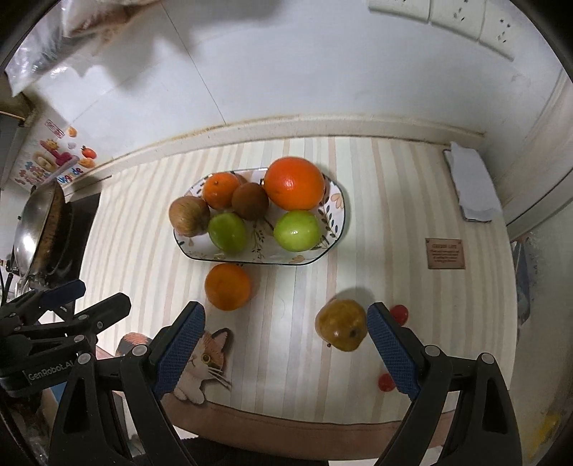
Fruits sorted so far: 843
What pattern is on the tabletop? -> The tabletop has thin stripes.
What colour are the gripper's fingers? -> Black.
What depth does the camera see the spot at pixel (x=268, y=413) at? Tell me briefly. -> Roughly 24.3 cm from the viewpoint.
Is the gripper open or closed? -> It is open.
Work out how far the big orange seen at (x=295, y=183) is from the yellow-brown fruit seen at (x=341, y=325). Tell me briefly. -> About 17.5 cm apart.
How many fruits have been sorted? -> 843 fruits have been sorted so far.
